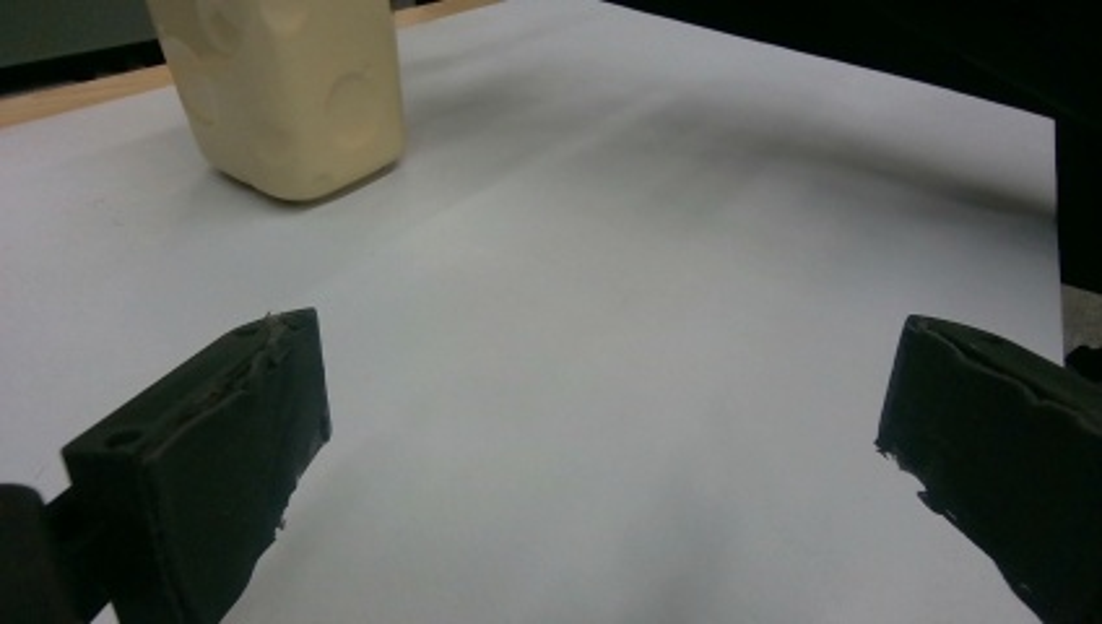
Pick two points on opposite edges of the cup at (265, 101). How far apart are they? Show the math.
True size ≈ 10.0 cm
Edges: (180, 101), (401, 101)
Size in the image = 401 − 180 = 221 px
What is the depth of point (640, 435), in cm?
18.9
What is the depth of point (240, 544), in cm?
7.0
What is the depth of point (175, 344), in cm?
20.2
